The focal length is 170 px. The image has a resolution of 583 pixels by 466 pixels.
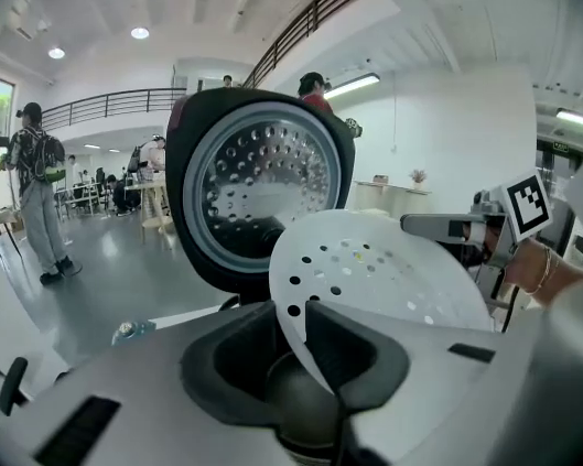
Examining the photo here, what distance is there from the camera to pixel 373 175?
100.32 inches

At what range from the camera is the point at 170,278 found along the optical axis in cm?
125.1

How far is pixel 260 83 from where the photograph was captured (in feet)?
9.398

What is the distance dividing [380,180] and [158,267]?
3.039 meters

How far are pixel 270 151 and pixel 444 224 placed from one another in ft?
0.738

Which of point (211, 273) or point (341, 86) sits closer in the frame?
point (211, 273)

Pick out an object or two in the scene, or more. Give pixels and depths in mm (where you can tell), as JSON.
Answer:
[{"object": "tray", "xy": [377, 271]}, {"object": "lid", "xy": [256, 188], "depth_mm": 198}]

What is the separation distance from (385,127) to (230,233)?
298.7cm

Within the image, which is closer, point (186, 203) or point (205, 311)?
point (186, 203)

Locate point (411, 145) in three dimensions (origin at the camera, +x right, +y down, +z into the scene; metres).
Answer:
(1.715, -1.206, 1.879)

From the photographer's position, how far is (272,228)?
24.1 cm

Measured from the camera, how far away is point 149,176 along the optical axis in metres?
1.716

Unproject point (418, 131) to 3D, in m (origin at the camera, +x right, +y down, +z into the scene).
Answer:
(1.769, -1.371, 1.735)

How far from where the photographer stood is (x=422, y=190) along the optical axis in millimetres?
1751

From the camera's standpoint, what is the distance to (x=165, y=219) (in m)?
1.703

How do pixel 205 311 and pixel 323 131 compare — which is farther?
pixel 205 311

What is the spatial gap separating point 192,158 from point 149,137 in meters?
5.772

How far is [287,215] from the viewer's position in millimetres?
246
